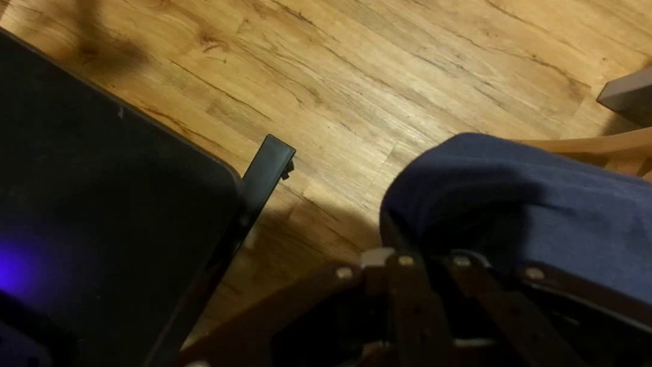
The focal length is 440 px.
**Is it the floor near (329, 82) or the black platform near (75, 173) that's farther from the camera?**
the floor

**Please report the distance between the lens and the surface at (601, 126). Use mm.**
roughly 1021 millimeters

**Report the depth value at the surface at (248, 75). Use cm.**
roughly 104.4 centimeters

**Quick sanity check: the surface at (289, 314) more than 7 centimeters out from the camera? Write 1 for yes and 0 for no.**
1

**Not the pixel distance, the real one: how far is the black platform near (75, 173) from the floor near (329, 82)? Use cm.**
roughly 81.3 centimeters

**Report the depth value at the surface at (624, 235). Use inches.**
roughly 5.8 inches

